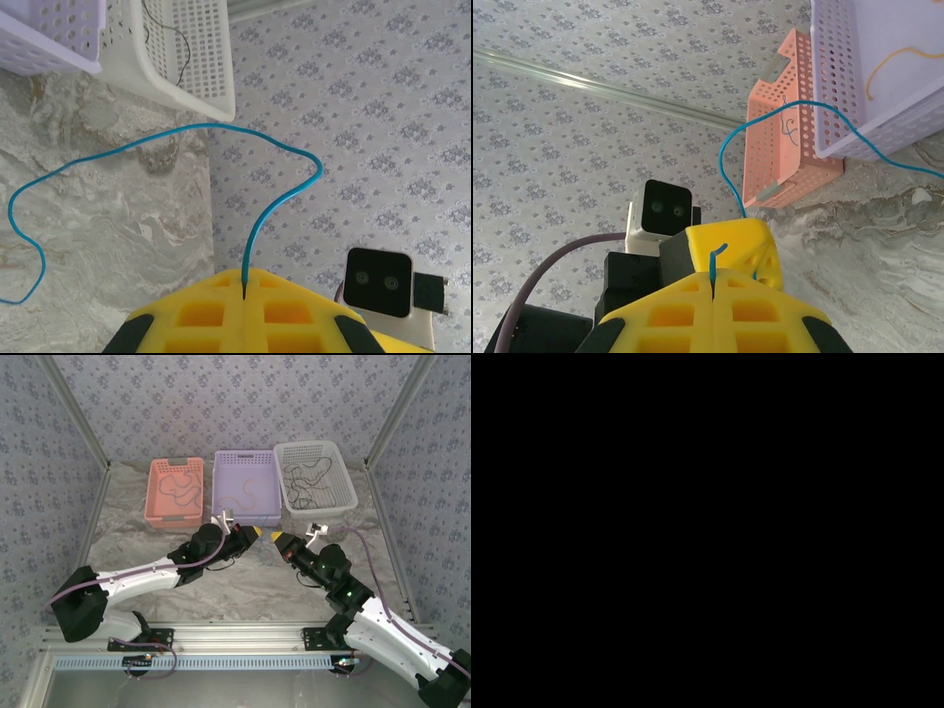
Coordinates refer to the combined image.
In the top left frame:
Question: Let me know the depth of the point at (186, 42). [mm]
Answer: 458

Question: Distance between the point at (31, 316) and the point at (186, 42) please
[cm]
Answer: 40.6

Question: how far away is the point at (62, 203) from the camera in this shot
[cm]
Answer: 28.4

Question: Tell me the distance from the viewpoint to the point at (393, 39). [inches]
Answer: 23.7

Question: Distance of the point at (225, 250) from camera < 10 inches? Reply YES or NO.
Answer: NO

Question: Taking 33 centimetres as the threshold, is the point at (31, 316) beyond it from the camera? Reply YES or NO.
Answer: NO

